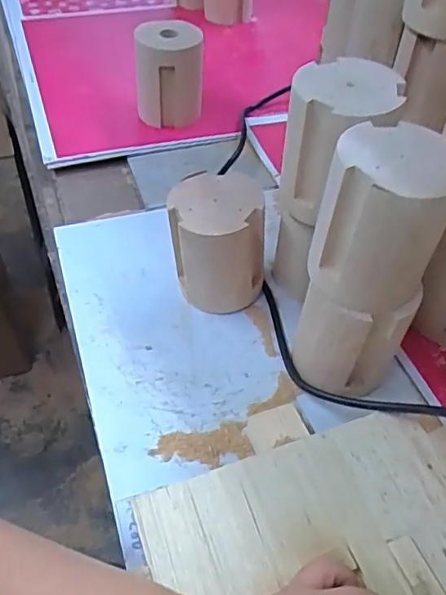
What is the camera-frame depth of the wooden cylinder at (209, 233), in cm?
47.0
